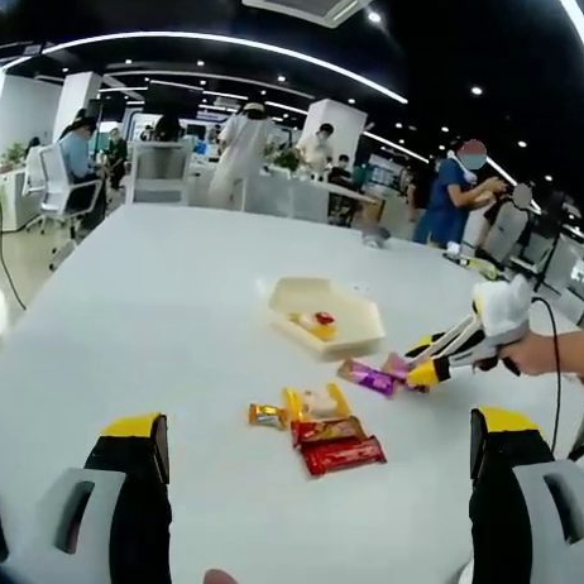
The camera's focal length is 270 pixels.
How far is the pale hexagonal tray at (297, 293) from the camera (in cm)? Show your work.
True size ≈ 20.4 cm
Edges: (273, 291), (379, 343)
Apparent size = √((379 - 273)² + (343 - 291)²) = 118 px
Distance = focal length × true size / apparent size = 270 × 20.4 / 118 = 46.7 cm
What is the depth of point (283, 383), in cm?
32.5
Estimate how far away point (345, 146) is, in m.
5.16
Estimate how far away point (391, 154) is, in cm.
532.9
